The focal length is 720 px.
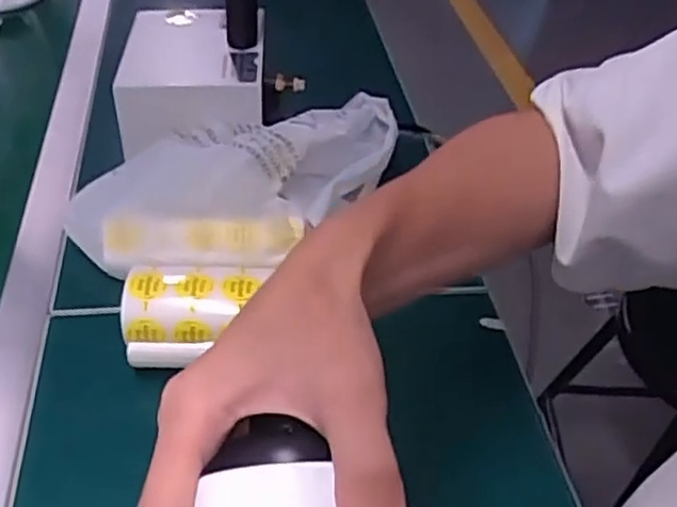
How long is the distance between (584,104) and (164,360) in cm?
29.9

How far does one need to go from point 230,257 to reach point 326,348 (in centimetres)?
34.4

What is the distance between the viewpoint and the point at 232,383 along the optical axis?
0.238 metres

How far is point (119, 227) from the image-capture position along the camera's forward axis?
539mm

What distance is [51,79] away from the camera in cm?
108.2

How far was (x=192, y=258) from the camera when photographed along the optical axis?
567 mm

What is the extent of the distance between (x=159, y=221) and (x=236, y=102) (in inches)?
5.36

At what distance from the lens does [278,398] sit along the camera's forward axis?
0.778ft

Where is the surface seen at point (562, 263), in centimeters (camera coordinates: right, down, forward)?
(11.2, 0.8, 39.2)

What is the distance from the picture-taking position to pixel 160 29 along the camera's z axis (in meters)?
0.696

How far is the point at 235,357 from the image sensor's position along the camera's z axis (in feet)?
0.797

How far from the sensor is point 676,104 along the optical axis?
1.063 feet

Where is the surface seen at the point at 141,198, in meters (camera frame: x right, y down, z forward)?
(-0.165, -0.044, 0.582)

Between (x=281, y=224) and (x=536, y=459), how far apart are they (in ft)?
0.826

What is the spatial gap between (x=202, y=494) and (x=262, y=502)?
2.4cm

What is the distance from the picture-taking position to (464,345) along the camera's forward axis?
0.542 meters

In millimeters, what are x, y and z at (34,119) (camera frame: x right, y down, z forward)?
(-486, -210, 1114)
